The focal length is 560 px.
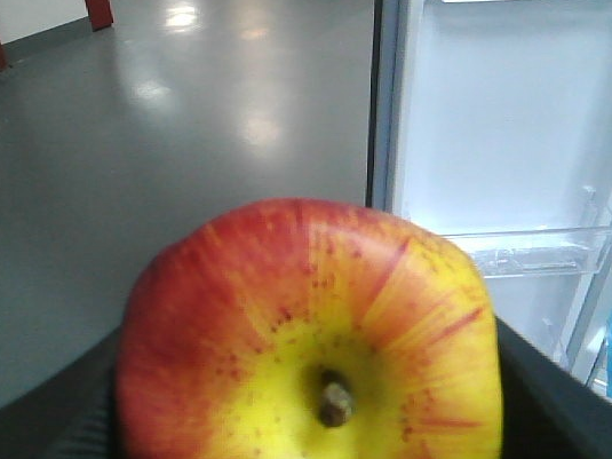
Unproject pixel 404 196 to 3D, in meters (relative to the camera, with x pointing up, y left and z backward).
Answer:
(0.045, -0.135, -0.769)

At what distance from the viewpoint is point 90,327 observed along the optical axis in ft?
5.556

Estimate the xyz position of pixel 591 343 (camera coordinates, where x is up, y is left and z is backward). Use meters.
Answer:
(-0.208, -0.520, -1.033)

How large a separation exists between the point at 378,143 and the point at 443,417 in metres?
0.671

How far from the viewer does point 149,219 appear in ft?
6.885

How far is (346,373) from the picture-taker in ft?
0.295

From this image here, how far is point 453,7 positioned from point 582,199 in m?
0.351

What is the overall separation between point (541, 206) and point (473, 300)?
0.786m

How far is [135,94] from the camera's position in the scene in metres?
2.948

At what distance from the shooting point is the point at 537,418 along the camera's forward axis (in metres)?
0.080

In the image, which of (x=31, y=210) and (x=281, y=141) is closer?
(x=31, y=210)

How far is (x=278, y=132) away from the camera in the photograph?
2.574 metres

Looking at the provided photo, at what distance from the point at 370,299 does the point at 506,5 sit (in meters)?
0.648

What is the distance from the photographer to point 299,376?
89 mm

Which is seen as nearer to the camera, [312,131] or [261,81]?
[312,131]

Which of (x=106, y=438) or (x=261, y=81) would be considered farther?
(x=261, y=81)

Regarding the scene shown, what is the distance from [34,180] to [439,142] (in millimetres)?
2042

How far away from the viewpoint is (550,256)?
0.809 metres

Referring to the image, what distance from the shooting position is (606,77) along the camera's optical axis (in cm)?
69.4

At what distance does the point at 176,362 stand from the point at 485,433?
0.047 meters

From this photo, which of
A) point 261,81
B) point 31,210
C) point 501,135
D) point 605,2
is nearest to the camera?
point 605,2

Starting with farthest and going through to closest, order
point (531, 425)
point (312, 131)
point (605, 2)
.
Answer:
point (312, 131) → point (605, 2) → point (531, 425)

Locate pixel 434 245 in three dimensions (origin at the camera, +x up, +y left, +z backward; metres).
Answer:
(-0.003, -0.021, -0.094)
